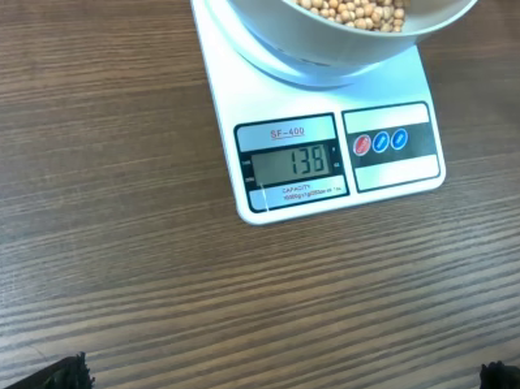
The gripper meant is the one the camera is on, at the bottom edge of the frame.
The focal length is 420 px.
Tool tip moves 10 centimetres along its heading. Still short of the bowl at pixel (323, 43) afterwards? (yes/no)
Yes
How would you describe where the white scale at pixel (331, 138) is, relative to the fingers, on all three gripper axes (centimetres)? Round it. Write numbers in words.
Right by two centimetres, up by one centimetre, forward by twenty centimetres
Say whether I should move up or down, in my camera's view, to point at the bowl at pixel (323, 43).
Up
